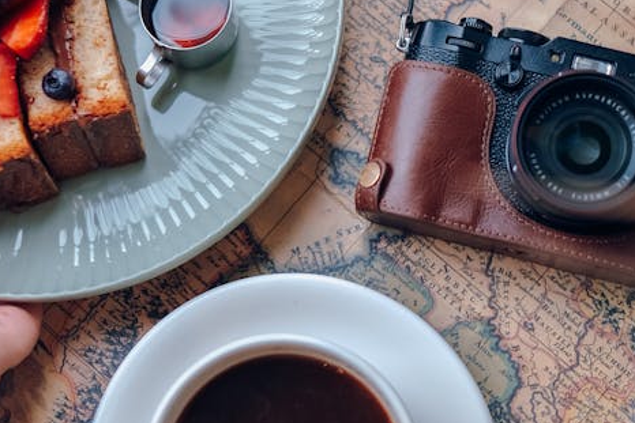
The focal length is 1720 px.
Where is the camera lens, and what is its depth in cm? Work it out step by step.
Position in the image: (581, 146)
Opposite edges: (529, 204), (634, 89)
Apparent span = sqrt((634 - 529)^2 + (204 - 89)^2) = 156 px
Physical span ≈ 5.5 cm
Distance from the camera = focal length * physical span / apparent span = 1720 * 5.5 / 156 = 60.6 cm
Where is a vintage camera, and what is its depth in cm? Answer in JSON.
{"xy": [549, 150], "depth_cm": 61.2}
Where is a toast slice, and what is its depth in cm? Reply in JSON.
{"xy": [72, 42], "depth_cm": 64.5}
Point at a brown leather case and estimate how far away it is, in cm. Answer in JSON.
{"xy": [476, 208], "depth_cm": 62.3}
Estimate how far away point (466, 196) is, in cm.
62.3
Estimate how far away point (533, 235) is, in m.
0.618
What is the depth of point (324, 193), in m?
0.653
